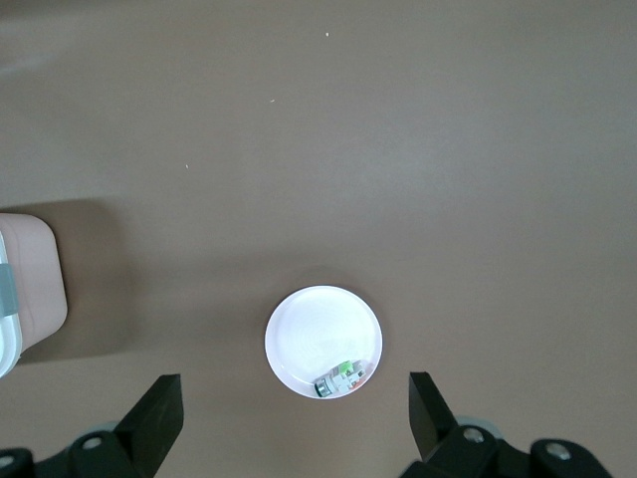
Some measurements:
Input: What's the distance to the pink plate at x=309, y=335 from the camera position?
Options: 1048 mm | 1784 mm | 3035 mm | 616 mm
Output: 616 mm
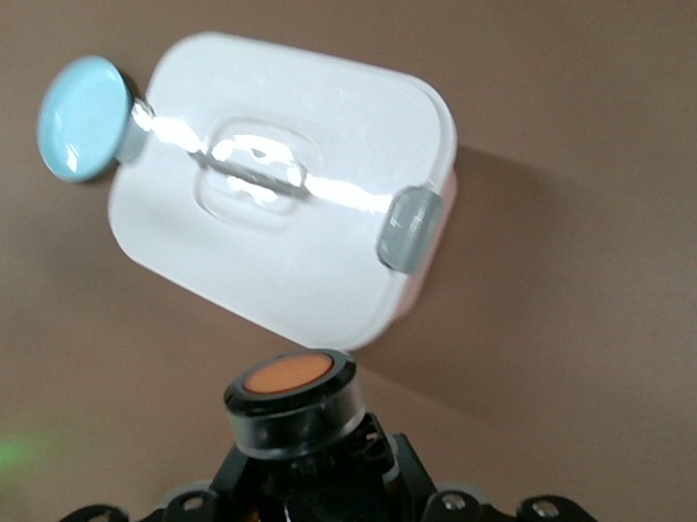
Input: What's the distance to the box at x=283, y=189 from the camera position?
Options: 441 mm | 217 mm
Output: 441 mm
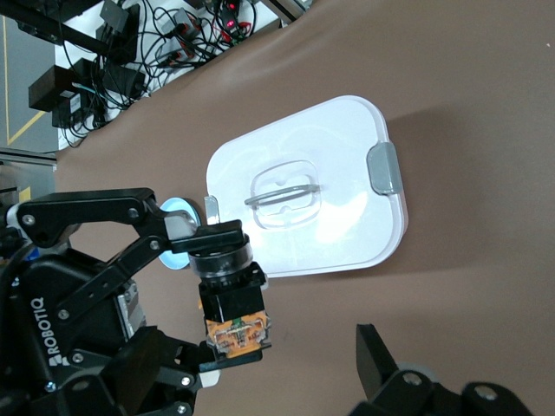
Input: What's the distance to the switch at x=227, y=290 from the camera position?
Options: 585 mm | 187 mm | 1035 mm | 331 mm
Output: 187 mm
